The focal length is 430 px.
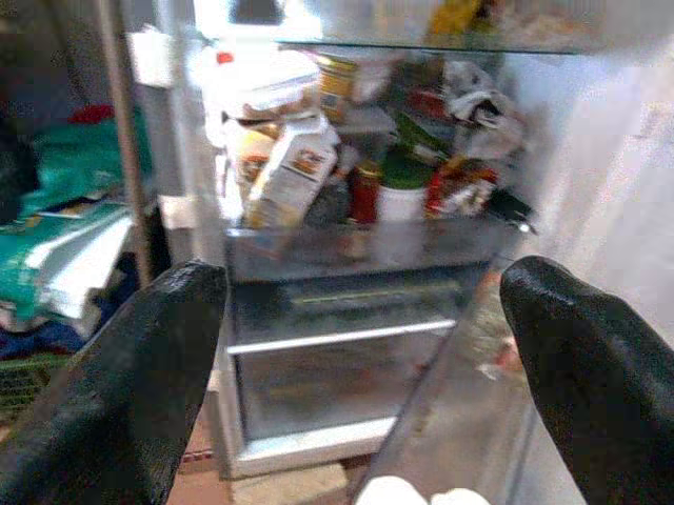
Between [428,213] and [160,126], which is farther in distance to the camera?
[428,213]

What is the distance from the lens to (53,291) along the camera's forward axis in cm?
54.0

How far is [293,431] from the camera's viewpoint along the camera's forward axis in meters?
0.727

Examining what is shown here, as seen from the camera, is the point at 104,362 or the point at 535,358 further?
the point at 535,358

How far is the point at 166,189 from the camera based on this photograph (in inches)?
15.84

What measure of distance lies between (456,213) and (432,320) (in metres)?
0.166

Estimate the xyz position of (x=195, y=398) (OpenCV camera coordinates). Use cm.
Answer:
(-2.8, 2.9, 8.3)

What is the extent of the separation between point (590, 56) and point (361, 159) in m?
0.315

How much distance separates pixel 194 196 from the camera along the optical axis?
411mm

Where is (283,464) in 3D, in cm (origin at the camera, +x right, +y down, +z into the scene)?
(-9.0, 37.0, 72.8)

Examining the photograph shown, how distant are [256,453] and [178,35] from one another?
24.76 inches

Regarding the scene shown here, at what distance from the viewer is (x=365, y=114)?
0.652 meters

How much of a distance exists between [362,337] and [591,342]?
0.535 m

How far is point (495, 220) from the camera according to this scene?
65.1 cm

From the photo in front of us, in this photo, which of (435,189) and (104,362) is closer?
(104,362)

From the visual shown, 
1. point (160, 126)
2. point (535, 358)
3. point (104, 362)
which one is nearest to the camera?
point (104, 362)

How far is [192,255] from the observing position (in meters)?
0.448

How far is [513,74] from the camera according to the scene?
0.653 m

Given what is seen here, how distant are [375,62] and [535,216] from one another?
13.13 inches

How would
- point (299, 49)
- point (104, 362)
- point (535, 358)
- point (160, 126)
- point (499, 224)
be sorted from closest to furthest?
1. point (104, 362)
2. point (535, 358)
3. point (160, 126)
4. point (299, 49)
5. point (499, 224)

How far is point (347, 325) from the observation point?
24.48 inches

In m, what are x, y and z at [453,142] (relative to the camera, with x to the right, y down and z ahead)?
(0.179, -0.164, 0.649)

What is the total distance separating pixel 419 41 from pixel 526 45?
12.7 cm
